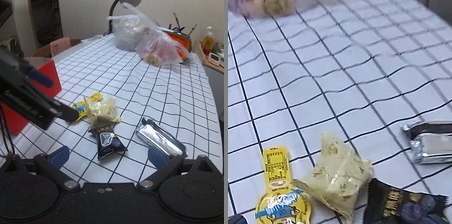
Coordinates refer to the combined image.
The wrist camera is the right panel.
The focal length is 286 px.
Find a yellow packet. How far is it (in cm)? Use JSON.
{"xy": [284, 223], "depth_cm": 25.1}
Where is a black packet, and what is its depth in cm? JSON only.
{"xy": [400, 210], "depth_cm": 23.5}
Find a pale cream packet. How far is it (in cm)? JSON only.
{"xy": [339, 181], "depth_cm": 23.7}
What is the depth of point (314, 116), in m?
0.335
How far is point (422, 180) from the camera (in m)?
0.284
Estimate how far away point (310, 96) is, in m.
0.354
